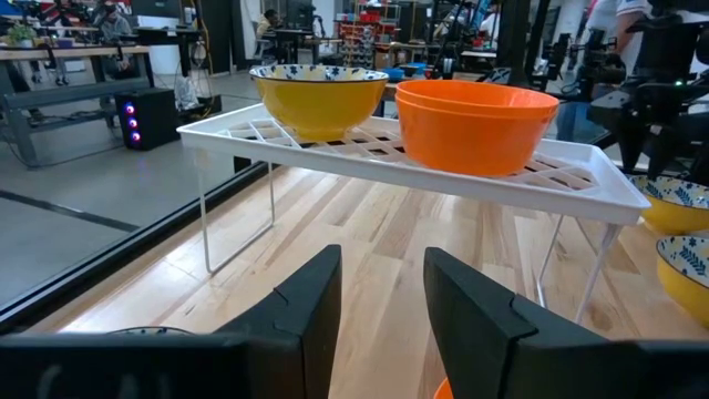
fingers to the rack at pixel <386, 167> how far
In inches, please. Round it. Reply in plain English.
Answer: Straight-line range from the fingertips to the rack at pixel <386, 167>: 6 inches.
